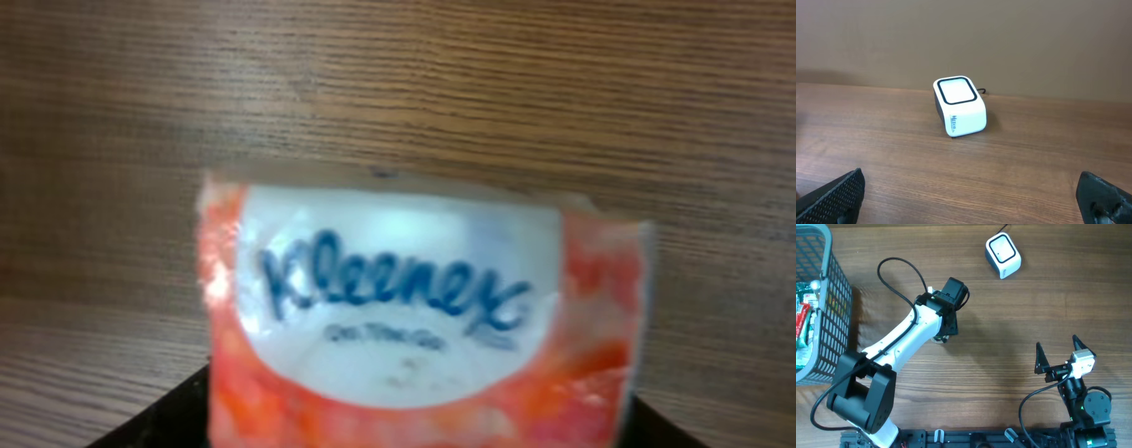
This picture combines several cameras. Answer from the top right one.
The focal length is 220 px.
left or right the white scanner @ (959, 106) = Left
